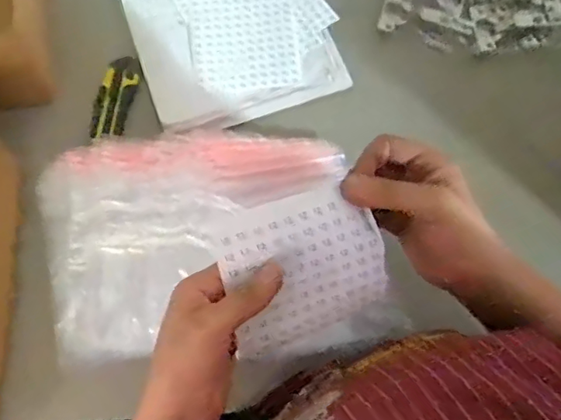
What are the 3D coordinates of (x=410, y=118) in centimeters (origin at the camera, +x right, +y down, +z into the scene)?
(17.9, -12.6, 77.9)

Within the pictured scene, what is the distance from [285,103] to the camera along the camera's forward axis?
25.91 inches

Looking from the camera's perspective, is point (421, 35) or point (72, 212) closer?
point (72, 212)

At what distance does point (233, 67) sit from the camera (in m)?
0.65

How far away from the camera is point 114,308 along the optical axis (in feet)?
1.88

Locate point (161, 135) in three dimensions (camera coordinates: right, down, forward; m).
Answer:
(-0.132, -0.083, 0.609)

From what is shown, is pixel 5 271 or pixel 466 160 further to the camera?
pixel 466 160

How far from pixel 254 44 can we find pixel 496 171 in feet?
1.07

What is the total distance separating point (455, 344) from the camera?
37.6 centimetres

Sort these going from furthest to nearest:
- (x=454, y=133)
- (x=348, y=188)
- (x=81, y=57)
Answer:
1. (x=454, y=133)
2. (x=81, y=57)
3. (x=348, y=188)

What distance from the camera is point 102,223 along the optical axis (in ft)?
1.92

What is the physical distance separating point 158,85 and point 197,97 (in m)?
0.05

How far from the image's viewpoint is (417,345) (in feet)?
1.29

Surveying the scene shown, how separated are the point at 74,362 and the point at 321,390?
284 mm

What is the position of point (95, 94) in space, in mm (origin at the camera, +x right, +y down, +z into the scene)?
(-213, -132, 622)

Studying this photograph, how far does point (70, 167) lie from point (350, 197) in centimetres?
32.4

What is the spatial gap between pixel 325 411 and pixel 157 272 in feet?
0.91

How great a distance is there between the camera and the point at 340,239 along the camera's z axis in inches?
16.03

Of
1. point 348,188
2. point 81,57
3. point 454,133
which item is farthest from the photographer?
point 454,133

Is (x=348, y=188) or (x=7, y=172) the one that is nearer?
(x=348, y=188)

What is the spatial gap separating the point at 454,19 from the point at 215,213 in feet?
1.26

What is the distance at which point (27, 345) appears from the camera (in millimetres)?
554

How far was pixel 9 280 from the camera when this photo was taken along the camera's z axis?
0.55 meters
